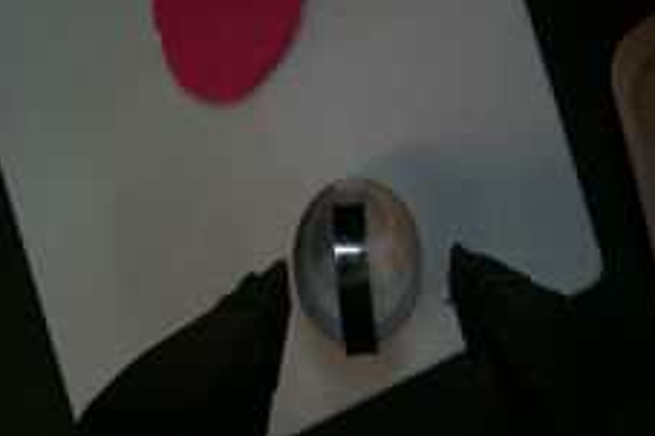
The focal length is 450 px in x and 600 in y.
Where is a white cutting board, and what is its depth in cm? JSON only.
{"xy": [414, 64], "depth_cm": 22.1}
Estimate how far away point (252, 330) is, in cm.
10.3
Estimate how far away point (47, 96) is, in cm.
22.9
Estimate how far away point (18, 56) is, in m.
0.229
